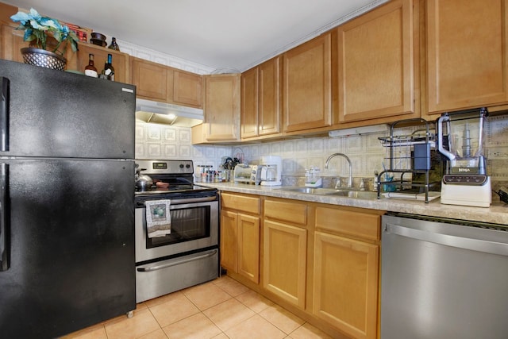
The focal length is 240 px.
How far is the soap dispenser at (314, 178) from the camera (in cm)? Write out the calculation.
Endpoints: (313, 166), (313, 187)
Real size ~ 19.8 cm
Apparent size = 187 - 166 = 21 px
Distance from the camera = focal length * real size / apparent size = 240 * 19.8 / 21 = 226.3 cm
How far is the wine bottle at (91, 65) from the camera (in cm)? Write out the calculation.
Endpoints: (90, 53), (95, 77)
Real size ~ 19.8 cm
Apparent size = sqrt((95 - 90)**2 + (77 - 53)**2) = 25 px
Distance from the camera = focal length * real size / apparent size = 240 * 19.8 / 25 = 190.1 cm
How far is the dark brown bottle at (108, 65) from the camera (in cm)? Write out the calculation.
Endpoints: (108, 53), (108, 79)
Real size ~ 21.4 cm
Apparent size = 79 - 53 = 26 px
Distance from the camera = focal length * real size / apparent size = 240 * 21.4 / 26 = 197.5 cm
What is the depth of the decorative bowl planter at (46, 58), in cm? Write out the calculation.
Endpoints: (21, 53), (66, 63)
Real size ~ 28.8 cm
Apparent size = sqrt((66 - 21)**2 + (63 - 53)**2) = 46 px
Distance from the camera = focal length * real size / apparent size = 240 * 28.8 / 46 = 150.3 cm
